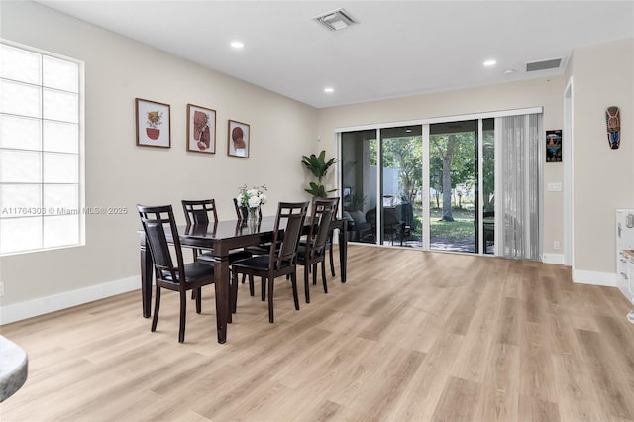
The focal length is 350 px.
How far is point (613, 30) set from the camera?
3705 millimetres

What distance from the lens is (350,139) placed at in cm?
706

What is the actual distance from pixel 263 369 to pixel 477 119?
528 cm

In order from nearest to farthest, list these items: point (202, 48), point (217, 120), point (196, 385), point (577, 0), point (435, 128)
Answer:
point (196, 385), point (577, 0), point (202, 48), point (217, 120), point (435, 128)

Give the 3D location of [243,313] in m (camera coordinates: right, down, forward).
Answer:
(-0.66, 0.92, 3.15)

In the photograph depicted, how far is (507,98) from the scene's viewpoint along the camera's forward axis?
215 inches

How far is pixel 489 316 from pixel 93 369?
3.03 metres

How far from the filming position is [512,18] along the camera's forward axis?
3.43m

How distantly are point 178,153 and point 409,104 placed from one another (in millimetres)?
4071

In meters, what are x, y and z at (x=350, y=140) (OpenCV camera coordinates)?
(0.67, -1.43, 7.07)

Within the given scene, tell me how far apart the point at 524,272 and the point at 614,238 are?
1051mm

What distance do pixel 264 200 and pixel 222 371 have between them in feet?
5.91

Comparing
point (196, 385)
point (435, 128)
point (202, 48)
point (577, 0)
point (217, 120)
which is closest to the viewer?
point (196, 385)

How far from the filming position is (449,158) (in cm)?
600

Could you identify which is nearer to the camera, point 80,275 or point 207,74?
point 80,275

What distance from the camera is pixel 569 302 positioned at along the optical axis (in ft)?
11.3

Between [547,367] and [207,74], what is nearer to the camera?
[547,367]

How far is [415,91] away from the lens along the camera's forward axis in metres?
6.00

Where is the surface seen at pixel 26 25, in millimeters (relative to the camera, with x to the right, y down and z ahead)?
(-2532, -1618, 3049)

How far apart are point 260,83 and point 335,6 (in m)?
2.54

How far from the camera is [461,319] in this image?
118 inches

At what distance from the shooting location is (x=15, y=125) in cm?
310

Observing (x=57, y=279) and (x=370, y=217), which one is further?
(x=370, y=217)
